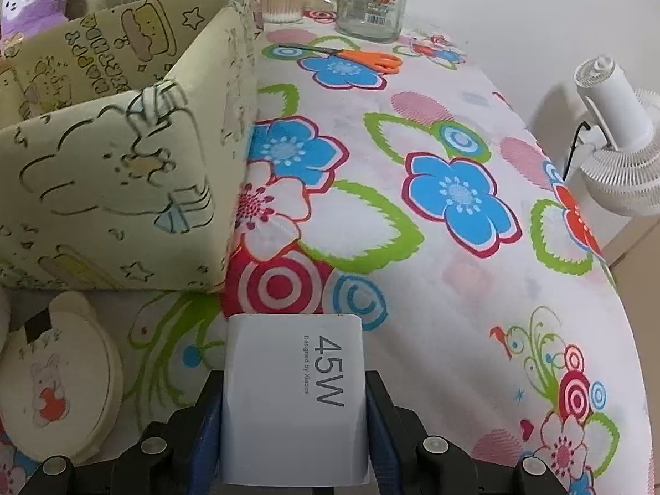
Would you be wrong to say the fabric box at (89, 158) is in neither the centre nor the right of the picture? no
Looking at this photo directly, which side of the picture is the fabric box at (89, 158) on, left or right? left
